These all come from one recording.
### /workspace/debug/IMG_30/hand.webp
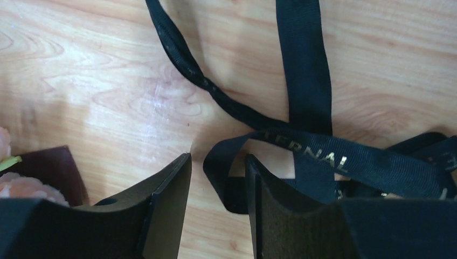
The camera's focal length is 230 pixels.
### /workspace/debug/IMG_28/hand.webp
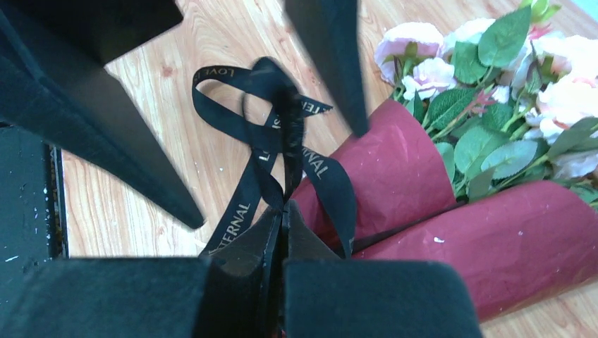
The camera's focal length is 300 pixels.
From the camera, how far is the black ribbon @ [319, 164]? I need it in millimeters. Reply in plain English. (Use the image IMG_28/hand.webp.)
The depth is 212 millimeters.

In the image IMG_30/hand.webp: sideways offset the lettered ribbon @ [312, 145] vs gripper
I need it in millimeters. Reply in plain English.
Probably 55 millimeters right.

